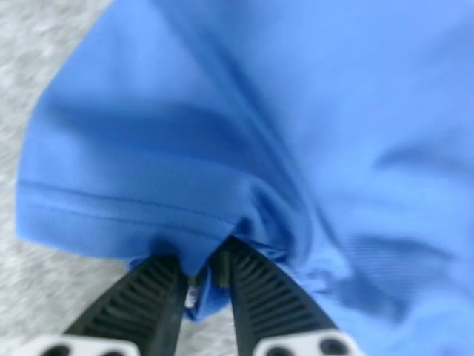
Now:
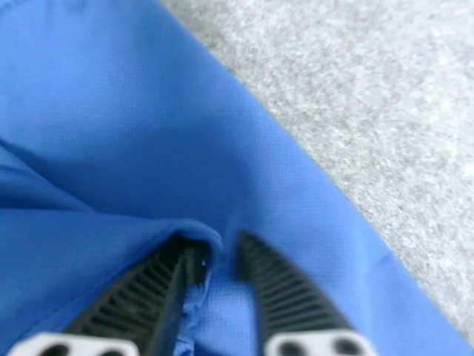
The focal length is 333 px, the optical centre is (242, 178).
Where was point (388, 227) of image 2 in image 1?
out of view
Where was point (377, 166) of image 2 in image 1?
out of view
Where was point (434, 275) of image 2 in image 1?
out of view
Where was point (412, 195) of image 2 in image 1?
out of view
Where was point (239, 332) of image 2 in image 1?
[461, 232]
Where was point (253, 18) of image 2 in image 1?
out of view
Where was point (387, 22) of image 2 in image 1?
out of view
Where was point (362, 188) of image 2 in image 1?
out of view
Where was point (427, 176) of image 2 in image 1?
out of view
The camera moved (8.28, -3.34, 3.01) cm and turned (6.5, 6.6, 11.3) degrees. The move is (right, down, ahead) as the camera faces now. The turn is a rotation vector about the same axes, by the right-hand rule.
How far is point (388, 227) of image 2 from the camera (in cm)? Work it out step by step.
In image 1: out of view, so can't triangulate
Depth ≈ 16.1 cm
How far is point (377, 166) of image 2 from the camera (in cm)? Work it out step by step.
In image 1: out of view, so can't triangulate
Depth ≈ 16.8 cm
